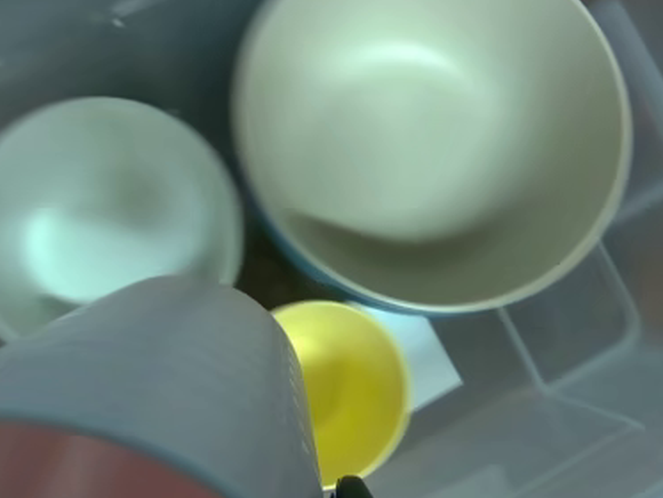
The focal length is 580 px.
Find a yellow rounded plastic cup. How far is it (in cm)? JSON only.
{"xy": [352, 369], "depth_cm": 26.8}
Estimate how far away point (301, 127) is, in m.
0.279
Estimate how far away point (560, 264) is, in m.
0.238
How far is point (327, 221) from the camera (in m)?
0.290
